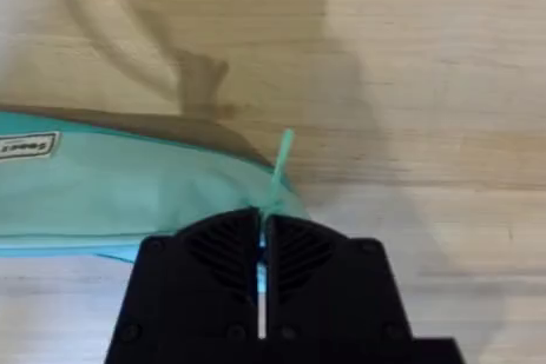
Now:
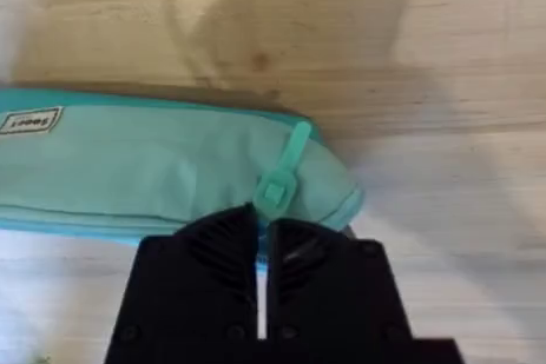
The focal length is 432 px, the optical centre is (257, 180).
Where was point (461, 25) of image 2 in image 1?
[400, 101]
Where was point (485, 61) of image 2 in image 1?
[413, 131]
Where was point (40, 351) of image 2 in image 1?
out of view
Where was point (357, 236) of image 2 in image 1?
hidden
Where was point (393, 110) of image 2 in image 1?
[336, 162]
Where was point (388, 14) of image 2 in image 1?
[344, 85]
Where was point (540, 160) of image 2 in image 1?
[443, 210]
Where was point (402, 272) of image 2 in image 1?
hidden
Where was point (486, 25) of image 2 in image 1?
[418, 104]
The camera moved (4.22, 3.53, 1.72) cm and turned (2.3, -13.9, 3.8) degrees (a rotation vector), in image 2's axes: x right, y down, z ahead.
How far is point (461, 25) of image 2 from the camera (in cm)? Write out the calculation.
Same point in image 1: (400, 101)
Lens distortion: small
Corrected for the turn = (400, 101) rotated by (-2.3, 13.9, -3.8) degrees = (521, 96)
Parallax in y = 96 − 25 = 71 px
Pixels from centre = 96 − 180 = -84 px
Depth = (focal length × move down − pixels from centre × move ahead) / parallax = (432 × 3.53 − (-84) × 1.72) / 71 = (1524.96 − (-144.48)) / 71 = 1669.44 / 71 = 23.5 cm
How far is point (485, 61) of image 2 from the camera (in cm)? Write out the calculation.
Same point in image 1: (413, 131)
Lens distortion: small
Corrected for the turn = (413, 131) rotated by (-2.3, 13.9, -3.8) degrees = (541, 128)
Parallax in y = 128 − 61 = 67 px
Pixels from centre = 128 − 180 = -52 px
Depth = (focal length × move down − pixels from centre × move ahead) / parallax = (432 × 3.53 − (-52) × 1.72) / 67 = (1524.96 − (-89.44)) / 67 = 1614.4 / 67 = 24.1 cm
